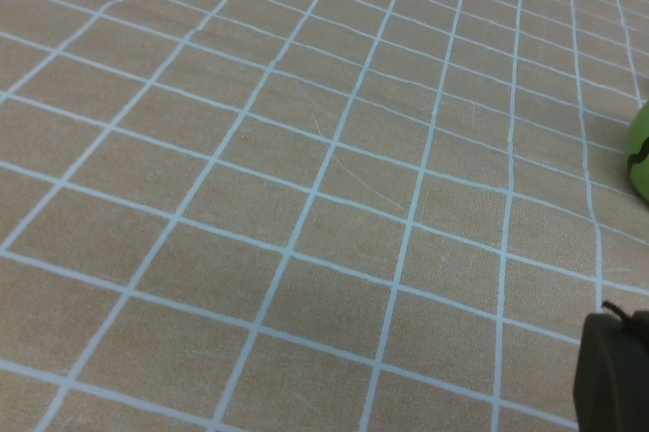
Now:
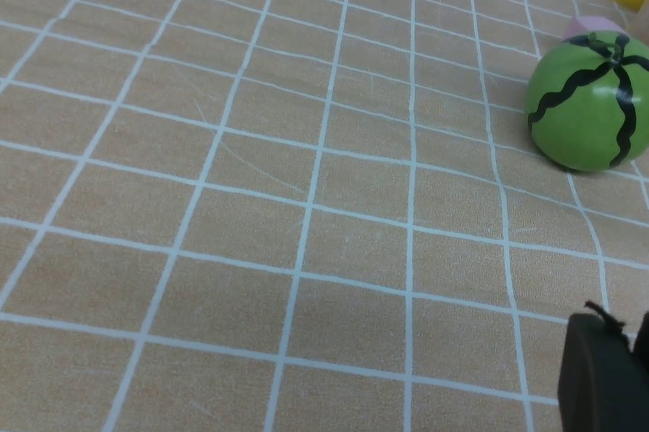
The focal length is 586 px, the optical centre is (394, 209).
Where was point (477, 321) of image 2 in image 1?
[566, 354]
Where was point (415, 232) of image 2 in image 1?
[508, 259]
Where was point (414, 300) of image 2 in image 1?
[504, 325]
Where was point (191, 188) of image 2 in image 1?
[305, 195]
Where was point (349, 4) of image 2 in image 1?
[455, 36]
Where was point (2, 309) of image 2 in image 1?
[136, 287]
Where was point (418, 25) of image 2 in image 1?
[520, 60]
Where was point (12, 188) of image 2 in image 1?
[151, 179]
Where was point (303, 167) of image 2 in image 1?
[405, 186]
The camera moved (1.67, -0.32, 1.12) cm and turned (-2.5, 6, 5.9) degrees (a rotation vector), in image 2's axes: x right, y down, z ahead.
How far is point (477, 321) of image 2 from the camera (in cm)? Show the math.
Match in image 1: (566, 354)
Lens distortion: small
Without the rotation = (566, 354) rotated by (2.5, -6, -5.9) degrees = (512, 309)
Parallax in x = 512 - 477 = 35 px
Pixels from centre = 512 - 394 = 118 px
Depth = (focal length * move right - pixels from centre * move ahead) / parallax = (586 * 1.67 - 118 * 1.12) / 35 = (978.62 - 132.16) / 35 = 846.46 / 35 = 24.2 cm
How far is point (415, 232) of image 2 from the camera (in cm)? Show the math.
Match in image 1: (508, 259)
Lens distortion: small
Without the rotation = (508, 259) rotated by (2.5, -6, -5.9) degrees = (448, 224)
Parallax in x = 448 - 415 = 33 px
Pixels from centre = 448 - 394 = 54 px
Depth = (focal length * move right - pixels from centre * move ahead) / parallax = (586 * 1.67 - 54 * 1.12) / 33 = (978.62 - 60.48) / 33 = 918.14 / 33 = 27.8 cm
